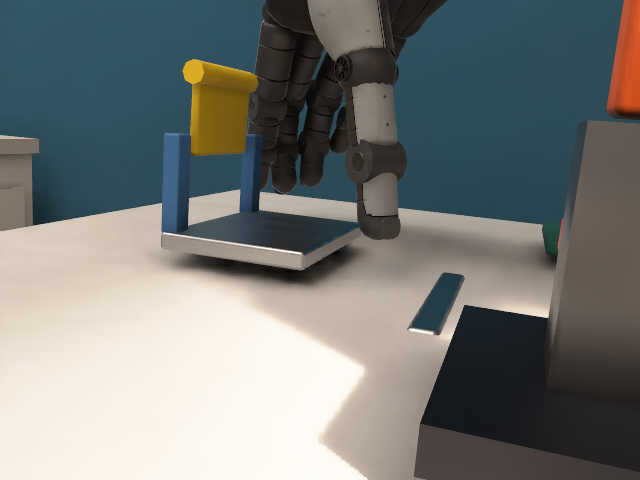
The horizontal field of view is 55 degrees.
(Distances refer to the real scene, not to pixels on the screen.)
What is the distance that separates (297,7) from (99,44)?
101.4 centimetres

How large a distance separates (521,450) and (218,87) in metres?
0.34

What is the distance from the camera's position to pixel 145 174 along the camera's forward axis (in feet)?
4.40

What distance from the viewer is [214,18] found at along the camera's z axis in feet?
4.05

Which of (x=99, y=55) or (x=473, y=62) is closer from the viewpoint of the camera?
(x=473, y=62)

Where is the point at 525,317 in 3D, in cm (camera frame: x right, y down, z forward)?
(8.6, 3.3, 25.7)

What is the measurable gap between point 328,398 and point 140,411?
2.60 inches

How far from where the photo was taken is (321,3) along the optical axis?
0.39 metres

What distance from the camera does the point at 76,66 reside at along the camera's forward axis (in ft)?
4.45

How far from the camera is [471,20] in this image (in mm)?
1082

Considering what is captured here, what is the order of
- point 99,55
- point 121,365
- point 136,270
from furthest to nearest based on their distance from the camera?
point 99,55 → point 136,270 → point 121,365

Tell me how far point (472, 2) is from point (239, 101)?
0.77 metres

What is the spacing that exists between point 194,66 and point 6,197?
1.00 meters

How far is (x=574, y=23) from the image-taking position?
40.61 inches

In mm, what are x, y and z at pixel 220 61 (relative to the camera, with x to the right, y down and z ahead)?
(-202, -363, 1245)

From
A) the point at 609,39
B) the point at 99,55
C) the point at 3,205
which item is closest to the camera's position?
the point at 609,39

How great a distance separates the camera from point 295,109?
0.58 meters

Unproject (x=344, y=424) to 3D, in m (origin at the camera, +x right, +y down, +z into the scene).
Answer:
(0.008, 0.062, 0.205)

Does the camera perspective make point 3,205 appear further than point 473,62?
Yes

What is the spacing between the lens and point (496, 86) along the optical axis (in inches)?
42.76

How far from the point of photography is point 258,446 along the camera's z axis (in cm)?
18.8

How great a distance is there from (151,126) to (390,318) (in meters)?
1.11

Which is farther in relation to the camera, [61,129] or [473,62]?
[61,129]
